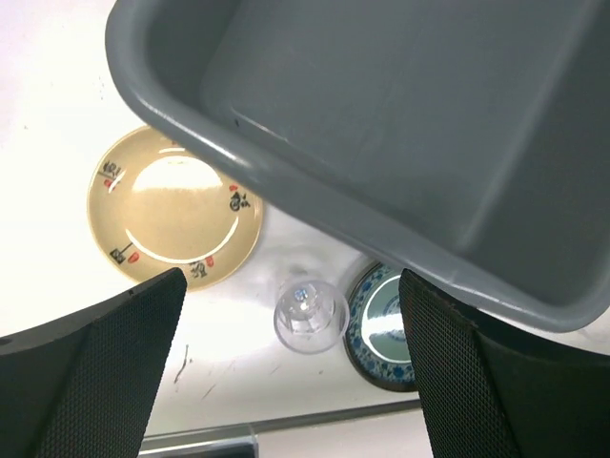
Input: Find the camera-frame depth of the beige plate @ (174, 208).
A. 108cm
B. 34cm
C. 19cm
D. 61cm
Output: B
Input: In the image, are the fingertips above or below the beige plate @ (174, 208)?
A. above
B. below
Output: B
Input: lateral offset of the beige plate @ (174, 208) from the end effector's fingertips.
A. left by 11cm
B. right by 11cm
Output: A
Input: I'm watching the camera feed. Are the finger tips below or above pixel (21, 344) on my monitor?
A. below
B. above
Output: B
